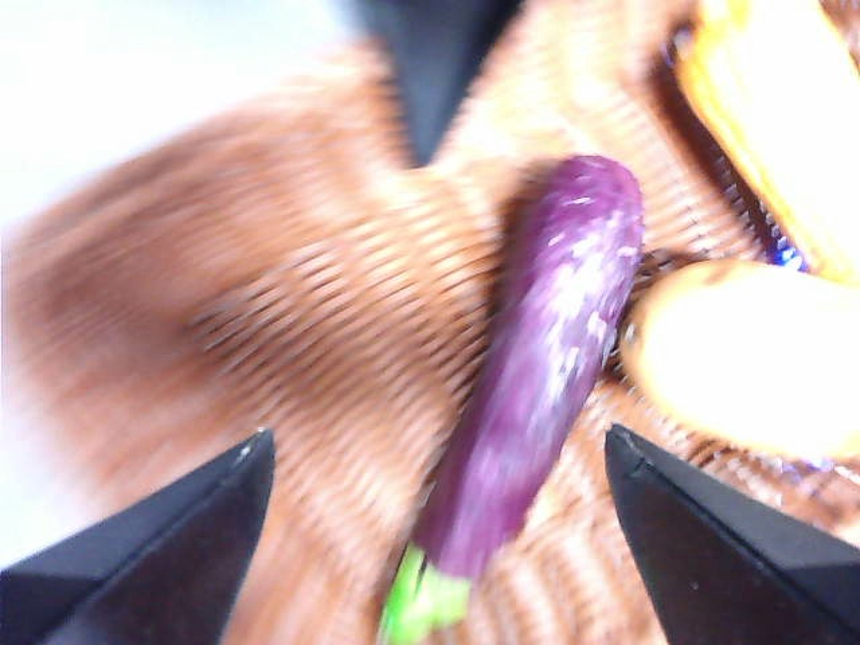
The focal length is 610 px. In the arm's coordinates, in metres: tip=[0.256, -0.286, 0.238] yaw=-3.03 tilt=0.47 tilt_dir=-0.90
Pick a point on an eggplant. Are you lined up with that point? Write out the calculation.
Eggplant: at (546, 362)
Spot straight below the gripper: (484, 418)
Gap right in the image ≈ 0.019 m
Gap up in the image ≈ 0.016 m
Image right, in the arm's axes = (cos(yaw), sin(yaw)) = (cos(-3.03), sin(-3.03)) = (-0.994, -0.111)
Image up, in the arm's axes = (-sin(yaw), cos(yaw)) = (0.111, -0.994)
Move = gap right × image right + gap up × image up = 0.019 × (-0.994, -0.111) + 0.016 × (0.111, -0.994) = (-0.017, -0.018) m
Goal = tip + move = (0.256, -0.286) + (-0.017, -0.018) = (0.239, -0.304) m
Length of the move = √((-0.017)² + (-0.018)²) = 0.025 m
Lined up (within 0.02 m)? 0.025 ≥ 0.02, so no
